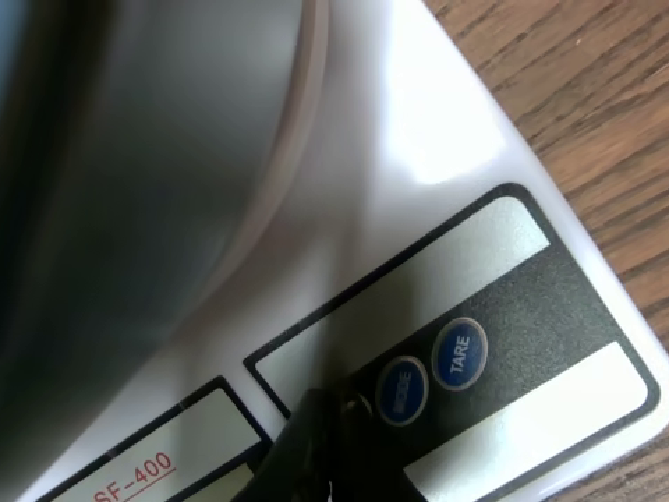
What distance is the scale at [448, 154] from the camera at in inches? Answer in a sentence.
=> Along the camera's viewing axis, the scale at [448, 154] is 3.5 in out.
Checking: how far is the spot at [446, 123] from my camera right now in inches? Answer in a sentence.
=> The range from the camera to the spot at [446, 123] is 3.5 in.
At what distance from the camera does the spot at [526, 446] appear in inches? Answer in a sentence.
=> The camera depth at the spot at [526, 446] is 3.7 in.
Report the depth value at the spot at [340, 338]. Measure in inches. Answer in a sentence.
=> Along the camera's viewing axis, the spot at [340, 338] is 3.7 in out.
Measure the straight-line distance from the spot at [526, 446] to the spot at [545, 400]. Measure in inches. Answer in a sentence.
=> The distance separating the spot at [526, 446] and the spot at [545, 400] is roughly 0.4 in.
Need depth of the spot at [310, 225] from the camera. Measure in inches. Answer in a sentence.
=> The spot at [310, 225] is at a depth of 3.7 in.
